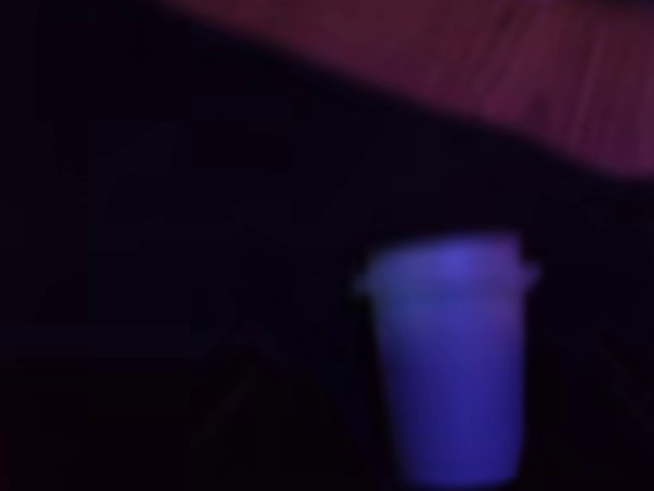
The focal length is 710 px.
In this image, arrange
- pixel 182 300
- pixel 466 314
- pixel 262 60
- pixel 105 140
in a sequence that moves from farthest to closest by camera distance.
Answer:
pixel 262 60, pixel 105 140, pixel 182 300, pixel 466 314

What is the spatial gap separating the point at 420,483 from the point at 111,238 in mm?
87

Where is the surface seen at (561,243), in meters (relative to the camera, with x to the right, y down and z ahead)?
(0.057, 0.000, 0.170)

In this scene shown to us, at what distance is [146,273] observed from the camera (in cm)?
16.2

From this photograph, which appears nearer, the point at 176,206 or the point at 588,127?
the point at 176,206

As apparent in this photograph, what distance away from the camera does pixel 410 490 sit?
13.6cm

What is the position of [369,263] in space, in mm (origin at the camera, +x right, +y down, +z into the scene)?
(8, 3, 133)

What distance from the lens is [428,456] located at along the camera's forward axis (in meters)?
0.126

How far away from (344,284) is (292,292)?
12 mm

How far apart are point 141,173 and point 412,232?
0.220ft

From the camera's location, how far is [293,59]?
20.7 centimetres

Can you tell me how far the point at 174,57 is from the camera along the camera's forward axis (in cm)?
20.2

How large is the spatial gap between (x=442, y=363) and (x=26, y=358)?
0.268 feet

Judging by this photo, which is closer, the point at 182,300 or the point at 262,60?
the point at 182,300

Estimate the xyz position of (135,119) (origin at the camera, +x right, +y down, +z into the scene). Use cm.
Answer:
(-4.9, -3.2, 18.7)

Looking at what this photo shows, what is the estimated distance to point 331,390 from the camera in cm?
14.8

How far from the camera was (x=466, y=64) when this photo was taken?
0.723 ft

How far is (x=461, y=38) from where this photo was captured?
22.8 cm

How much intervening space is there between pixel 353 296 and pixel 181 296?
0.037 metres

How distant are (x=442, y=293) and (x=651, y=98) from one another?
0.455 ft

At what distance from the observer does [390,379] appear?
13.1 cm

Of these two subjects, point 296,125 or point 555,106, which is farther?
point 555,106

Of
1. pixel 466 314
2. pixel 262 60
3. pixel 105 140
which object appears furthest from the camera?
pixel 262 60
